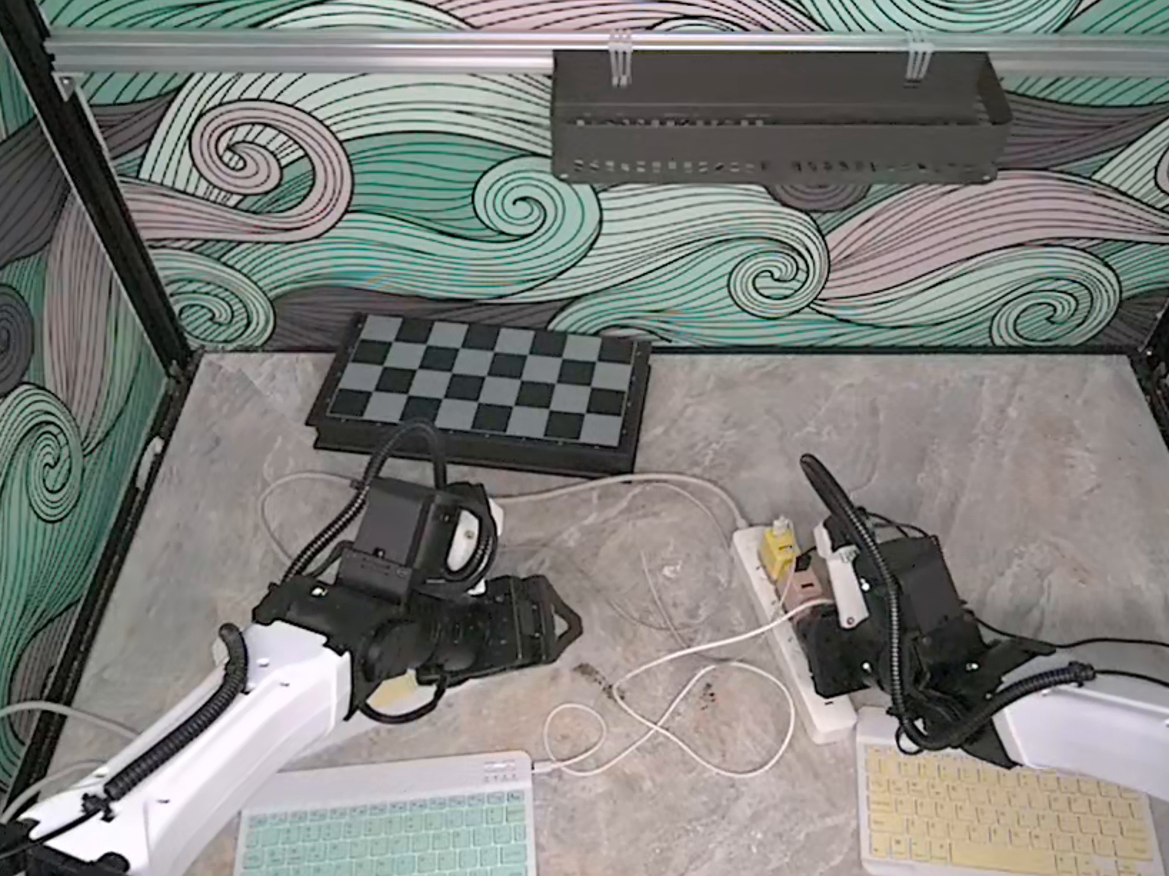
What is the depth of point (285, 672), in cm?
55.8
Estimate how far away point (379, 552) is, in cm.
67.2
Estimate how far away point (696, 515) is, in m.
1.086
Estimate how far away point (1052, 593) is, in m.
1.031
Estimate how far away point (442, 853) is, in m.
0.863
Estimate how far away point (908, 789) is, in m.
0.894
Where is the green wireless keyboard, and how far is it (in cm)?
(449, 845), 86.5 cm
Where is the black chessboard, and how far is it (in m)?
(492, 387), 1.157 m
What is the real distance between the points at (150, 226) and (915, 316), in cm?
89.1
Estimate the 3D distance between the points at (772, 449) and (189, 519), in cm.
63.0
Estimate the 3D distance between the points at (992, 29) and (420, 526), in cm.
71.3
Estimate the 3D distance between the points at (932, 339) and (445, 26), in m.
0.677
